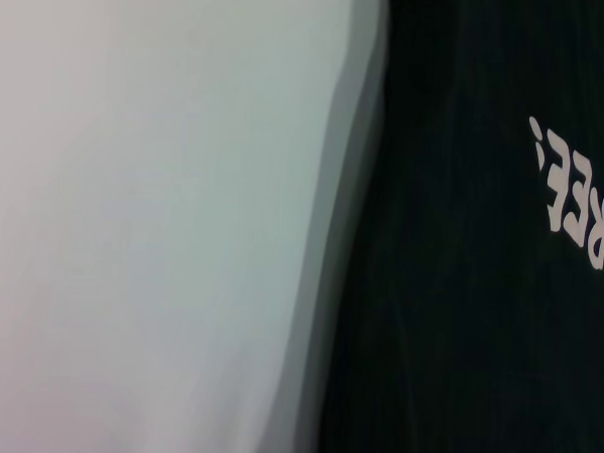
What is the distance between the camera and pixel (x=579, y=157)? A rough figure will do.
about 36 cm
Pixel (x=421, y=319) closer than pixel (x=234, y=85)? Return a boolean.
false
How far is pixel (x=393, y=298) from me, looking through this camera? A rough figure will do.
about 21 cm
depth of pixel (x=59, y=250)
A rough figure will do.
about 13 cm
